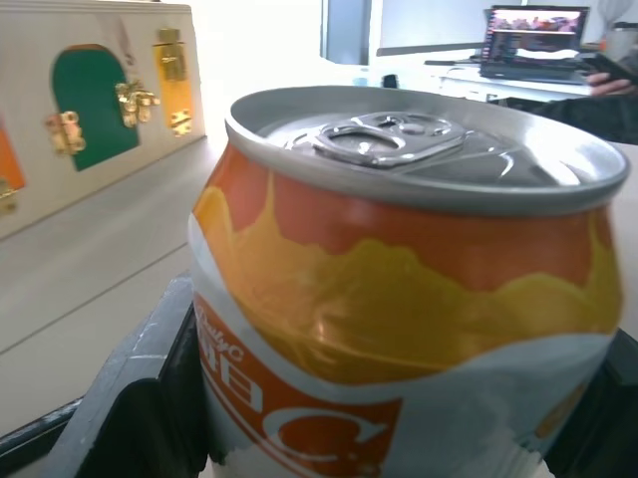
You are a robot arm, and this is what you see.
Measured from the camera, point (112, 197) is 29cm away.
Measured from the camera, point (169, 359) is 6cm away.
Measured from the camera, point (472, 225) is 6cm away.
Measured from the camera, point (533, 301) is 6cm away.
